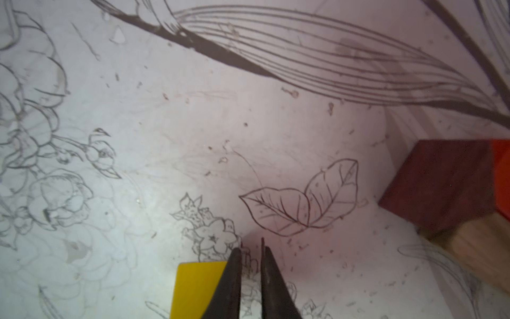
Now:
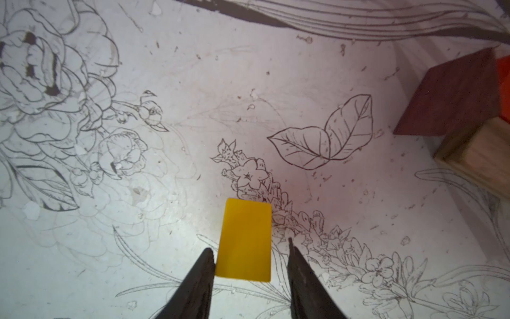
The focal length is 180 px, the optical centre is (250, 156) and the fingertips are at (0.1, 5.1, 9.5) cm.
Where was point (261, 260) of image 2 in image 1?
out of view
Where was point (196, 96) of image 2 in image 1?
[159, 141]
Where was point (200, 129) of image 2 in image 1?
[160, 179]
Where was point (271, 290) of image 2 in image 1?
out of view
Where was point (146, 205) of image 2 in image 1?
[85, 263]
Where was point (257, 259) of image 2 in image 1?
out of view
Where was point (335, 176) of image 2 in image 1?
[312, 246]
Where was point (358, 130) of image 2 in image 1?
[341, 198]
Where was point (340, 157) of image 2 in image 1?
[319, 224]
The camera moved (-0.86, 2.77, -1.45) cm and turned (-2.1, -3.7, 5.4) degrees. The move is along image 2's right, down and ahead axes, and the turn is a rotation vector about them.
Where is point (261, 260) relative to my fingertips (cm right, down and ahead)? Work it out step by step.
Match in image 1: out of view, so can't triangulate
Depth ≈ 9.3 cm
Right of the camera ≈ 0.6 cm
Down from the camera ≈ 5.0 cm
Offset = (right, down, depth) - fingertips = (0.6, 5.0, 9.3) - (0.1, 5.1, 9.5) = (0.5, -0.1, -0.2) cm
Between the fingers? yes
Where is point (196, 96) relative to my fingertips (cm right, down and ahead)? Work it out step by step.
Match in image 1: (159, 141)
Lens distortion: small
Corrected for the turn = (159, 141) rotated by (2.1, 3.7, -5.4) degrees = (172, 143)
Parallax in y = 143 - 96 = 47 px
Pixels from centre = 143 - 156 = -13 px
Depth = (focal length · move down - pixels from centre · move ahead) / parallax = (180 · 2.77 - (-13) · (-1.45)) / 47 = (498.6 - 18.85) / 47 = 479.75 / 47 = 10.2 cm
Right of the camera ≈ -3.0 cm
Down from the camera ≈ -3.2 cm
Offset = (right, down, depth) - fingertips = (-3.0, -3.2, 10.2) - (0.1, 5.1, 9.5) = (-3.1, -8.3, 0.7) cm
Between the fingers? no
